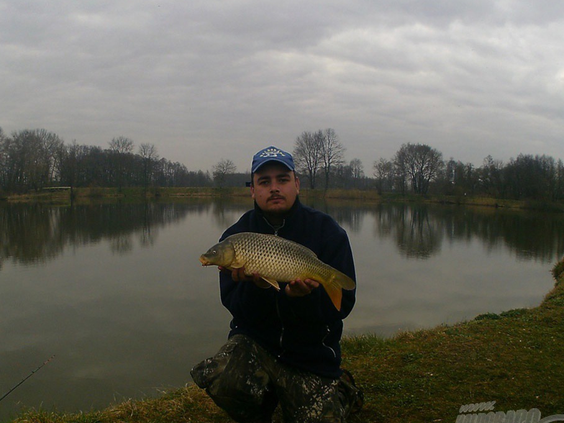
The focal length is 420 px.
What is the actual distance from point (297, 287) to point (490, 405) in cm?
159

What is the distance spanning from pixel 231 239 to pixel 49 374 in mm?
4095

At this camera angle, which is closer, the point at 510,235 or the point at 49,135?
the point at 510,235

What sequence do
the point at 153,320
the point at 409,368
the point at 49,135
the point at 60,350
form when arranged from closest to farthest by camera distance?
the point at 409,368 → the point at 60,350 → the point at 153,320 → the point at 49,135

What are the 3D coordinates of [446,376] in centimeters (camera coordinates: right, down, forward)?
(130, 131, 333)

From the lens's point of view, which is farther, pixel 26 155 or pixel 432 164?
pixel 432 164

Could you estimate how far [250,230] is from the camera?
9.64ft

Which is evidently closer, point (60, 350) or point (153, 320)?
point (60, 350)

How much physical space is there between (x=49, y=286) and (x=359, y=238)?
486 inches

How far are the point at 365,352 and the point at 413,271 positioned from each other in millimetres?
7866

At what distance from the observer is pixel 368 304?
8.04m

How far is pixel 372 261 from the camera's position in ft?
42.3

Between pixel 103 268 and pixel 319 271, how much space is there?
989cm

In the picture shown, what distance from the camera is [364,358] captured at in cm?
397

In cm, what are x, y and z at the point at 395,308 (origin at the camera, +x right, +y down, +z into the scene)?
(213, 182, 789)

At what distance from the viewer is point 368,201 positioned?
182 feet

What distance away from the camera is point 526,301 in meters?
8.65

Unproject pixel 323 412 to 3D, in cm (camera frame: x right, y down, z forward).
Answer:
(25, 121, 251)

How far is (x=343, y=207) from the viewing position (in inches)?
1637

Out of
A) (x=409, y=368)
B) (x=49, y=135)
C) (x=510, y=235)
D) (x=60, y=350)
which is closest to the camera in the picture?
(x=409, y=368)

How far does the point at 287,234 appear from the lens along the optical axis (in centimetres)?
286

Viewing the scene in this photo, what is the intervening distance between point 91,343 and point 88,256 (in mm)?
7438

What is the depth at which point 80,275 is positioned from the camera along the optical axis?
10.1 meters
